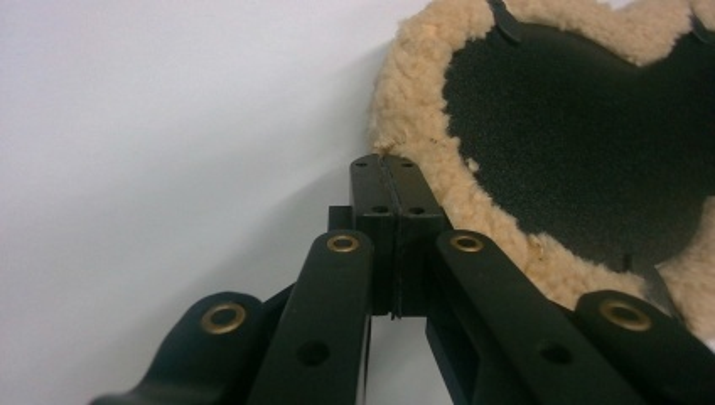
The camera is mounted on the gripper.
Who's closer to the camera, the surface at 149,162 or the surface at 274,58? the surface at 149,162
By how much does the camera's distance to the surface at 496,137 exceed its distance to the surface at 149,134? 0.033 m
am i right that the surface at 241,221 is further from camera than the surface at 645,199 no
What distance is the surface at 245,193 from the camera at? 0.121 m
